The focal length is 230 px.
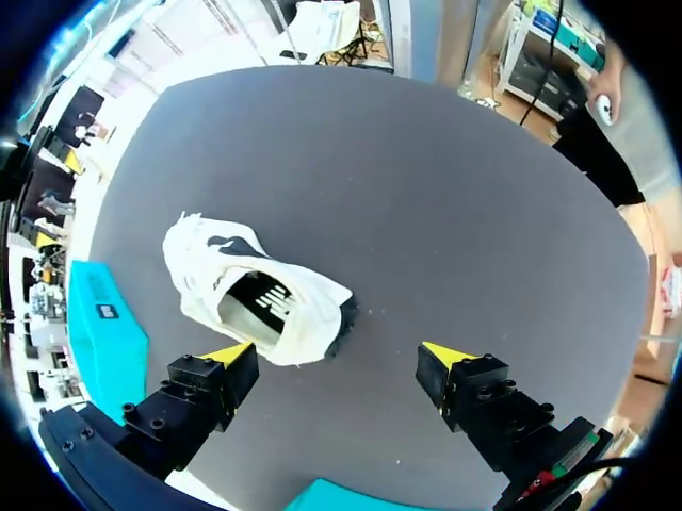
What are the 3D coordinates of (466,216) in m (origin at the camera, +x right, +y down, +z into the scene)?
(0.152, -0.053, 0.236)

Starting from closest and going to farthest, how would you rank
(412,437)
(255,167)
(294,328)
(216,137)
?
1. (294,328)
2. (412,437)
3. (255,167)
4. (216,137)

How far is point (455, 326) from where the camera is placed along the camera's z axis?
0.223m

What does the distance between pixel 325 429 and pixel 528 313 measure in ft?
0.980

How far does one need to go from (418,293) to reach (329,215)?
13.8 centimetres

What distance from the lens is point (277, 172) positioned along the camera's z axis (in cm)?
29.4

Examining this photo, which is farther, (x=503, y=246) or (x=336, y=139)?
(x=336, y=139)

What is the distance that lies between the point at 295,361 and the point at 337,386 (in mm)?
121

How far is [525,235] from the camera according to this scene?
0.215 m

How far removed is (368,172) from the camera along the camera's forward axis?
267 millimetres

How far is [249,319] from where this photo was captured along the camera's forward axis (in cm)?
21.3

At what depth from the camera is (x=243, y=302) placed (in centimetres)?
22.9

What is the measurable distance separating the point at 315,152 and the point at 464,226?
21.6cm

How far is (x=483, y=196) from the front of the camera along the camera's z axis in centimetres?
23.4

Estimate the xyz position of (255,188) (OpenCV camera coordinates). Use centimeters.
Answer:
(-12.1, -10.4, 29.8)

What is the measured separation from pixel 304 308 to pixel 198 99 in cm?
61.0

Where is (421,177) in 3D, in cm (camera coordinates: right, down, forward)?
(10.2, -10.4, 25.3)

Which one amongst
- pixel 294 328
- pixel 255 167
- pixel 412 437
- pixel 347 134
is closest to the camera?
pixel 294 328

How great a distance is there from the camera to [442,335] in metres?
0.224

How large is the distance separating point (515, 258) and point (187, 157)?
23.10 inches

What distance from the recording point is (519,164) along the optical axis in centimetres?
22.5

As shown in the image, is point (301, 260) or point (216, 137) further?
point (216, 137)
